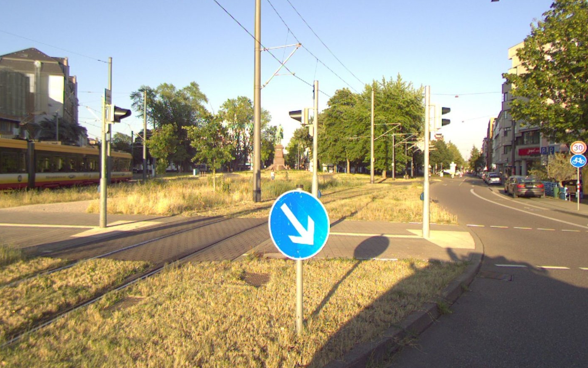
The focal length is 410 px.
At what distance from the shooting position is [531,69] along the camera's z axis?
29.1 metres

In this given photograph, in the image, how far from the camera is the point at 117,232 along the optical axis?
8954 millimetres

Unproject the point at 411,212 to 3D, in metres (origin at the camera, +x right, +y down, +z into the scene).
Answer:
(3.93, 0.90, 14.36)

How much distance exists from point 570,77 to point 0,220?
31106 millimetres

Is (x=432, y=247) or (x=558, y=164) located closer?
(x=432, y=247)

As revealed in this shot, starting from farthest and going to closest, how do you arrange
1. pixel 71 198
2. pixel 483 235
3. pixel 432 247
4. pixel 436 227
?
1. pixel 71 198
2. pixel 436 227
3. pixel 483 235
4. pixel 432 247

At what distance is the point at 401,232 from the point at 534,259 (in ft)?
9.62

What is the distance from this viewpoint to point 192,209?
13550 mm

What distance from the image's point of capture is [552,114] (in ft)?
95.6

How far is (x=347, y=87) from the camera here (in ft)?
259

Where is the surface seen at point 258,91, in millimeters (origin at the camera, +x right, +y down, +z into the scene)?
(-1735, -4241, 19408)

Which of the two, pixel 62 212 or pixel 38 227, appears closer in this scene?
pixel 38 227

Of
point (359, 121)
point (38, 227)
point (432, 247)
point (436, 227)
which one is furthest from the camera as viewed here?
point (359, 121)

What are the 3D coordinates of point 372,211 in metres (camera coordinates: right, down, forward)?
(2.73, 0.92, 14.93)

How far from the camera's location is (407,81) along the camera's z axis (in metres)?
67.1

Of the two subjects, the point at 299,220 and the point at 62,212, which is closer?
the point at 299,220

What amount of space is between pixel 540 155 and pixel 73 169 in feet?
124

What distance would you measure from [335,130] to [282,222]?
2991 inches

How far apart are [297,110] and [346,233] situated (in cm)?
302

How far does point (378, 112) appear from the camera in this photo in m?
65.6

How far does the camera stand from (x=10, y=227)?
9.09m

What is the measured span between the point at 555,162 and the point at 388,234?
26.2m

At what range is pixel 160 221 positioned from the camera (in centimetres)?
1087
